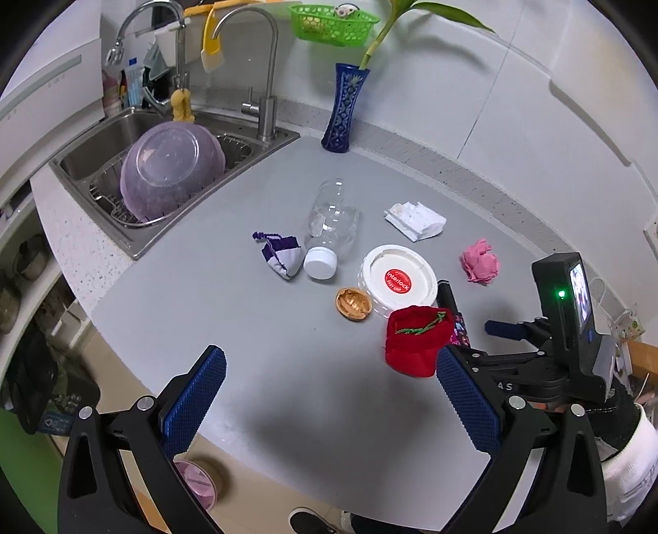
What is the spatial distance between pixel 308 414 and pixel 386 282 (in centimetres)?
16.2

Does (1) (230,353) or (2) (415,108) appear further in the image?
(2) (415,108)

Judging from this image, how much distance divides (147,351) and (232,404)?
10.0 cm

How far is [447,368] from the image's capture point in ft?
0.326

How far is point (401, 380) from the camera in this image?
22.5 centimetres

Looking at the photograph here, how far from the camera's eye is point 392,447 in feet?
0.609

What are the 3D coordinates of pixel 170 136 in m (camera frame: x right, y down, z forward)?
(-0.259, -0.229, 0.297)

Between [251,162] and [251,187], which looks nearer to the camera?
[251,187]

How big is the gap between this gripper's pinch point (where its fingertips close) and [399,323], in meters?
0.108

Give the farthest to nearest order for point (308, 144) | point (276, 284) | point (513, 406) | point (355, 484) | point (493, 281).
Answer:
point (308, 144), point (493, 281), point (276, 284), point (355, 484), point (513, 406)

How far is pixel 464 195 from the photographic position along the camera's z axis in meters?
0.445

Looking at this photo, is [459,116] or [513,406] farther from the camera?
[459,116]

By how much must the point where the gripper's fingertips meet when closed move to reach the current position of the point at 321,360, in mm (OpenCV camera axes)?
(-9, 41, 93)

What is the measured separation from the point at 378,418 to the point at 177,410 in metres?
0.185

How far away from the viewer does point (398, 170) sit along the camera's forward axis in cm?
45.0

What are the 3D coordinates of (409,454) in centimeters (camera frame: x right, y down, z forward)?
(7.1, 16.2, 18.3)

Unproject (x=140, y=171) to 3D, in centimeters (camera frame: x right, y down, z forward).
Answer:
(-29.4, -16.5, 28.1)

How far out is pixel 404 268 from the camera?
11.63 inches

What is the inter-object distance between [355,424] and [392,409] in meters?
0.038

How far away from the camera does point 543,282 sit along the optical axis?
0.130 metres

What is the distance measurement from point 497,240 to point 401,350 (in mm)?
340

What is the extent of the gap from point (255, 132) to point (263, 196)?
0.771ft

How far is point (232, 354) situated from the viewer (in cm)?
21.0

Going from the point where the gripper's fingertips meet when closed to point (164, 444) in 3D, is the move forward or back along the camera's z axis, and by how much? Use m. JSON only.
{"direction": "back", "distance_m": 0.078}

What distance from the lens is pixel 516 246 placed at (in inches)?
15.85

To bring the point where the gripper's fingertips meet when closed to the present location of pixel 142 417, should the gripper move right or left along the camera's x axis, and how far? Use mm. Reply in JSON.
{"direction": "left", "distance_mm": 60}

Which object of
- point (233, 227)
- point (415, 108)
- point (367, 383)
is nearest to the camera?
point (367, 383)
